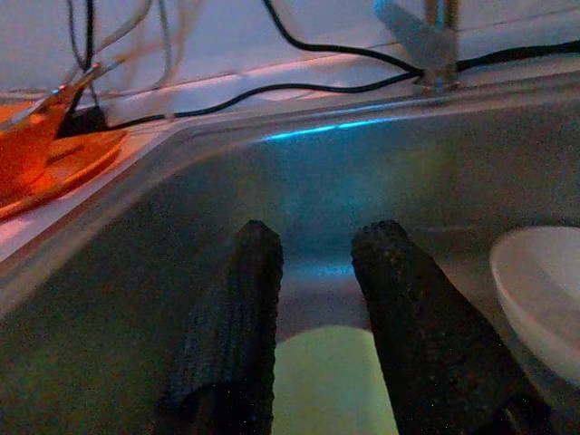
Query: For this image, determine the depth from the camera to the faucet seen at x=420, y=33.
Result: 10.6 in
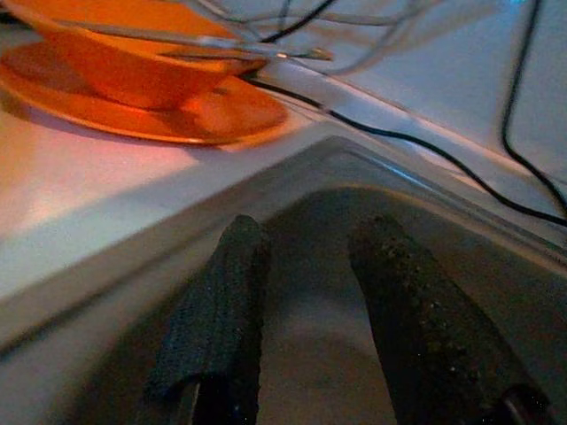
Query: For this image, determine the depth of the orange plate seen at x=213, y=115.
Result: 11.9 in
